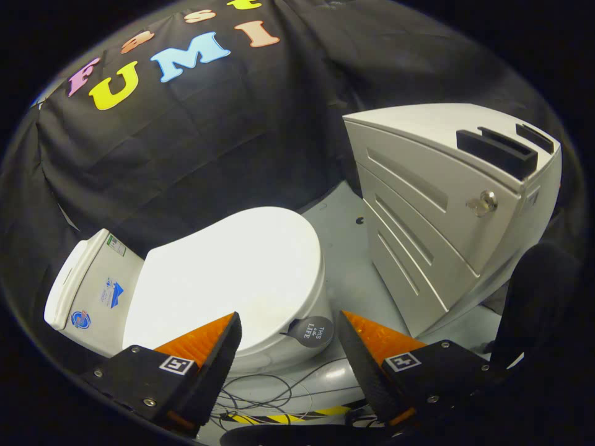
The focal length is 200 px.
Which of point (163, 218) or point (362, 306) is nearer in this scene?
point (362, 306)

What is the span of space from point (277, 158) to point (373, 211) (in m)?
0.662

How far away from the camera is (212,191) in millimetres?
905

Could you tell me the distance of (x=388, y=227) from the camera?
1.248 ft

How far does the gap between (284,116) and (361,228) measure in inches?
27.05

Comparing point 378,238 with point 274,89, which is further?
point 274,89

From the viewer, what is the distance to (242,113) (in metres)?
0.762

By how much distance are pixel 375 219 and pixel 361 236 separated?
34.3 centimetres

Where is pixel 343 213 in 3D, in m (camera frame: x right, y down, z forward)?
(0.210, -0.052, 0.922)

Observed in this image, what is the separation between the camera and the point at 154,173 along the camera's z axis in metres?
0.747

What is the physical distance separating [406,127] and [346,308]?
0.579 metres

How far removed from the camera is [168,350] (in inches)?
2.89

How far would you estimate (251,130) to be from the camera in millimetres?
822

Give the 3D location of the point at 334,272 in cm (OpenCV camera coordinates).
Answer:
(13.5, 20.3, 69.6)

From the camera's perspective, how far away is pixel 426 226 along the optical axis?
23.5 cm

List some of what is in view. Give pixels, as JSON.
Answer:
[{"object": "shut toilet lid", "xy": [227, 272]}]

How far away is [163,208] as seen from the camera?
84.6 centimetres

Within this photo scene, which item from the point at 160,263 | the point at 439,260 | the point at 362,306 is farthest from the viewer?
the point at 362,306
